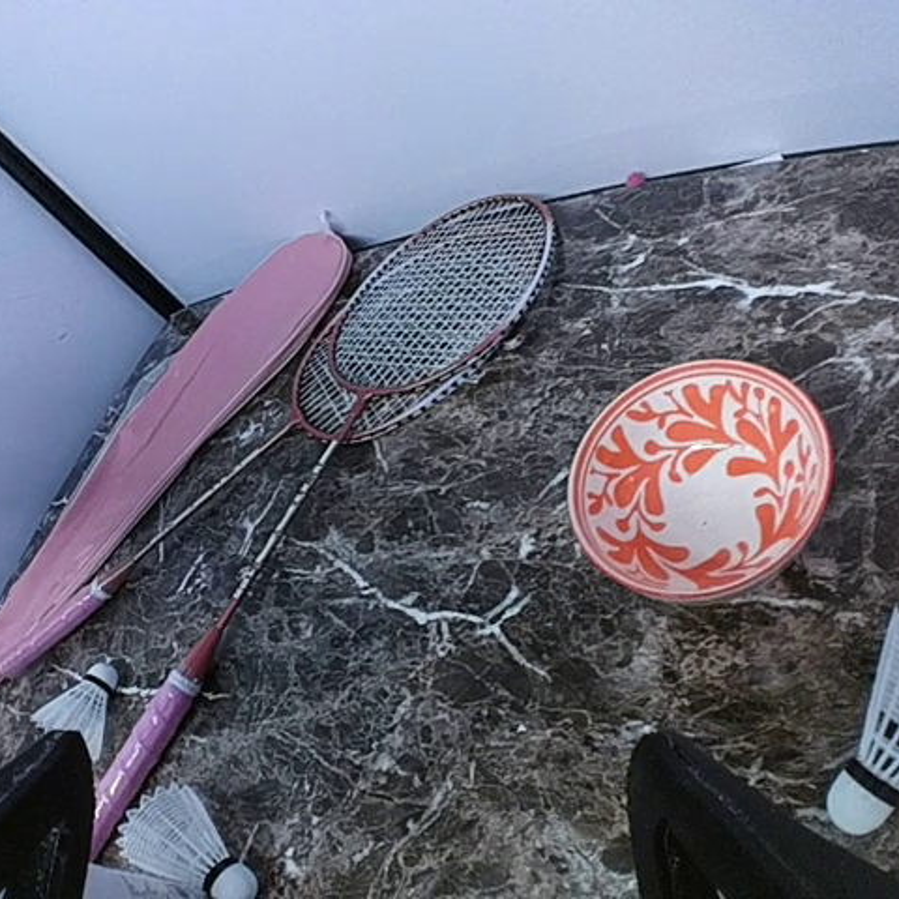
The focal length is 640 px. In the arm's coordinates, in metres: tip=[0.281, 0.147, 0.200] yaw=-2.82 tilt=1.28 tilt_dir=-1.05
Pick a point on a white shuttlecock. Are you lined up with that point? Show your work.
White shuttlecock: pixel (171, 838)
Where the gripper would land if lowered straight down: (634, 856)
Offset right in the picture ≈ -0.283 m
Offset up in the picture ≈ 0.039 m
Picture right, in the arm's axes = (cos(yaw), sin(yaw)) = (cos(-2.82), sin(-2.82)) = (-0.949, -0.316)
Picture up, in the arm's axes = (-sin(yaw), cos(yaw)) = (0.316, -0.949)
Move = offset right × picture right + offset up × picture up = -0.283 × (-0.949, -0.316) + 0.039 × (0.316, -0.949) = (0.281, 0.052) m
Goal = tip + move = (0.281, 0.147) + (0.281, 0.052) = (0.562, 0.199) m
Distance to move = √(0.281² + 0.052²) = 0.286 m
Lined up (within 0.02 m)? 0.286 ≥ 0.02, so no
